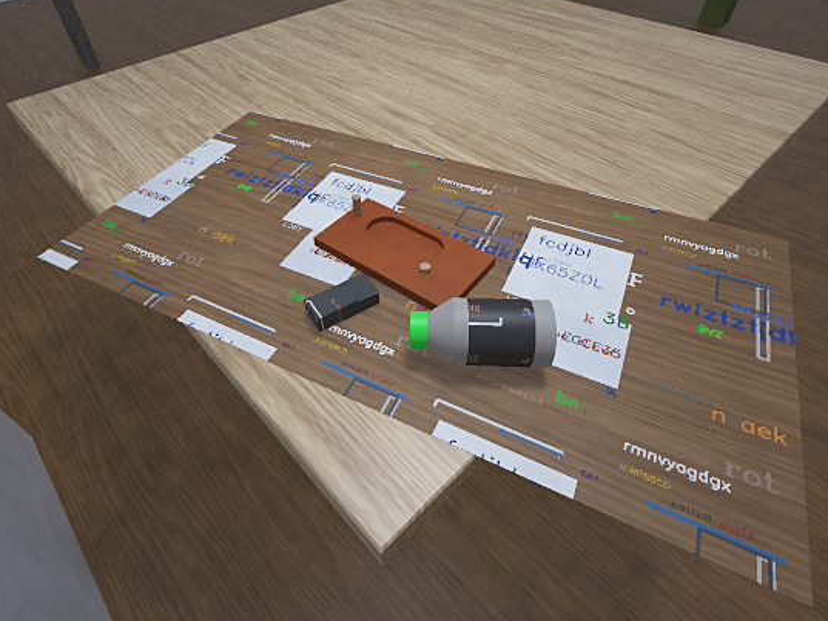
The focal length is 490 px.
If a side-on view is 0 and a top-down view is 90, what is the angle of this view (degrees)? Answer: 49 degrees
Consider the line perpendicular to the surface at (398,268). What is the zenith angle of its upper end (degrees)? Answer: 0 degrees
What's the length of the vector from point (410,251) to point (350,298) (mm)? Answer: 94 mm
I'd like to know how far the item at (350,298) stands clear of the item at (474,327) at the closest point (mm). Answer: 47 mm
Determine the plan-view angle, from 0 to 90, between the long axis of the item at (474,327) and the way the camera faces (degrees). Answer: 89 degrees
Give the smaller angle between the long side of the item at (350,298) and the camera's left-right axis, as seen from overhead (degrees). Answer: 34 degrees
